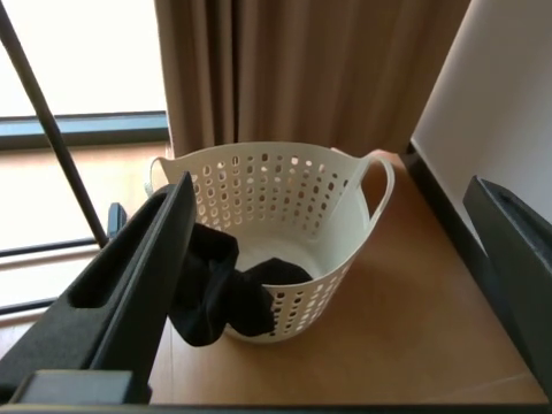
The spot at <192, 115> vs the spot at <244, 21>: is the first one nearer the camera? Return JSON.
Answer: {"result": false}
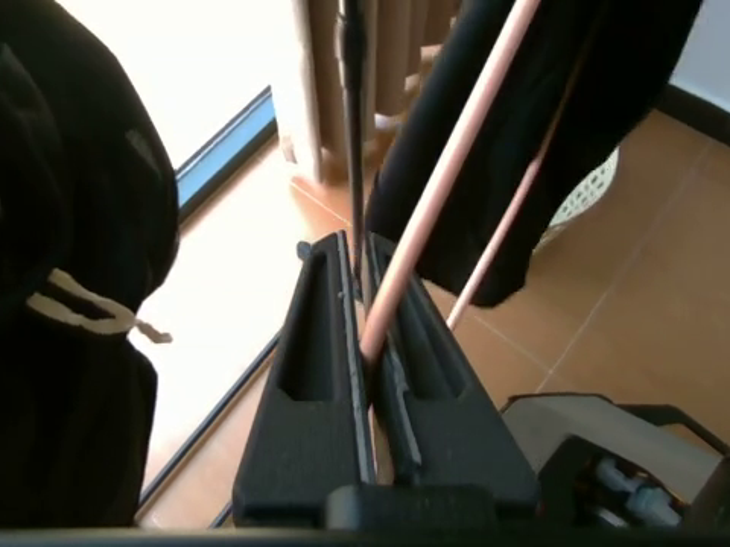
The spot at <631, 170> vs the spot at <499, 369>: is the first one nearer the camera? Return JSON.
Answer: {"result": false}
